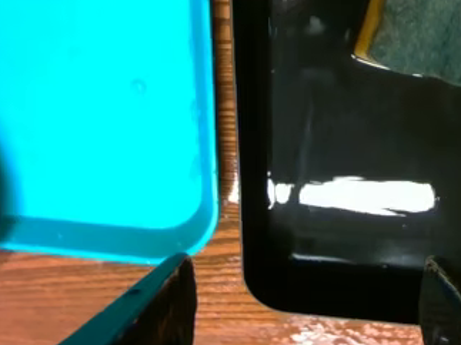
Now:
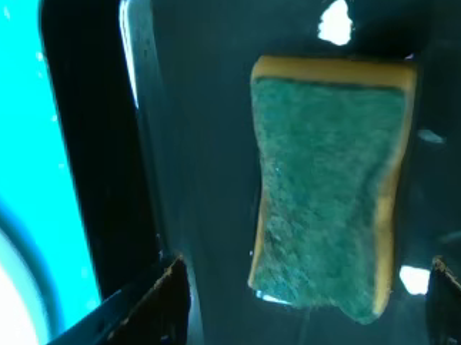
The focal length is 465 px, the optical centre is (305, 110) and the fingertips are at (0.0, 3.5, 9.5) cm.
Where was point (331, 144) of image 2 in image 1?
out of view
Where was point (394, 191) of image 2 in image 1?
out of view
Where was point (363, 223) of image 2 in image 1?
out of view
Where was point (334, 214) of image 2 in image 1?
out of view
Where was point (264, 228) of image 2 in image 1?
[382, 4]
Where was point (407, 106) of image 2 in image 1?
out of view
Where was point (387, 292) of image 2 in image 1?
out of view
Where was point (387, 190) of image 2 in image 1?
out of view
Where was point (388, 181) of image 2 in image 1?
out of view
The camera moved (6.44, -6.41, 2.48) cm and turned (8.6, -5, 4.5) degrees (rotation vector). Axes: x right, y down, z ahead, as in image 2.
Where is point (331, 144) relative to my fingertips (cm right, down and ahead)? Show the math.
Match in image 1: out of view, so can't triangulate
Depth ≈ 15.5 cm
Right of the camera = (x − centre x) × depth ÷ focal length = (331 − 305) × 15.5 ÷ 465 = 0.9 cm
Down from the camera = (y − centre y) × depth ÷ focal length = (144 − 110) × 15.5 ÷ 465 = 1.1 cm
From the fingertips = (right, down, depth) − fingertips = (0.9, 1.1, 15.5) − (0.0, 3.5, 9.5) = (0.9, -2.4, 6.0) cm
Would closing now pinch that exact spot? no
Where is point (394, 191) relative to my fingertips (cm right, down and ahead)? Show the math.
Match in image 1: out of view, so can't triangulate
Depth ≈ 16.3 cm
Right of the camera = (x − centre x) × depth ÷ focal length = (394 − 305) × 16.3 ÷ 465 = 3.1 cm
Down from the camera = (y − centre y) × depth ÷ focal length = (191 − 110) × 16.3 ÷ 465 = 2.8 cm
From the fingertips = (right, down, depth) − fingertips = (3.1, 2.8, 16.3) − (0.0, 3.5, 9.5) = (3.1, -0.7, 6.8) cm
Would closing now pinch that exact spot? no
